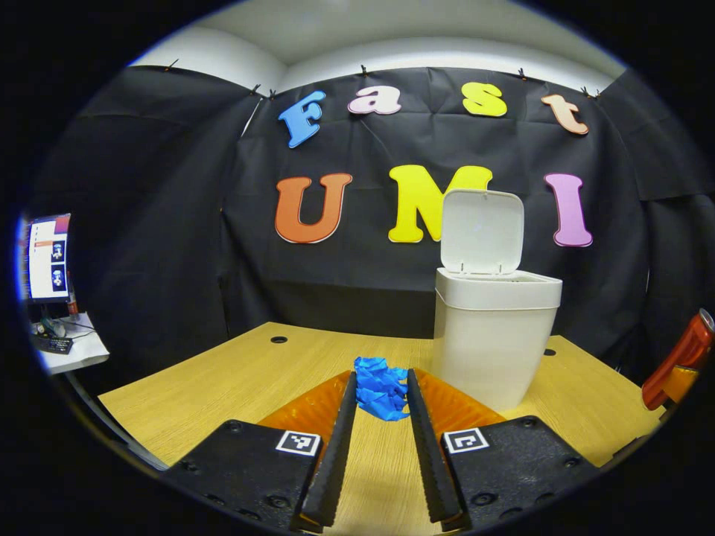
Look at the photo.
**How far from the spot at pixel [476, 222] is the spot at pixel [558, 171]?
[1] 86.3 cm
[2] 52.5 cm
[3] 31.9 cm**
[2]

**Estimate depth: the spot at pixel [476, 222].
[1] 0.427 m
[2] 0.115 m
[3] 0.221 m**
[1]

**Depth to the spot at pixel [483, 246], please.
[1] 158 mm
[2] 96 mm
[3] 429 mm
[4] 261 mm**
[3]

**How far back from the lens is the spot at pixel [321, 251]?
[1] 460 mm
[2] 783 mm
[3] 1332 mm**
[2]

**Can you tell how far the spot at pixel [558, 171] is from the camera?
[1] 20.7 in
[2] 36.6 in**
[1]

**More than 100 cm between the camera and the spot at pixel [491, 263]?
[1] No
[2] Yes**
[1]

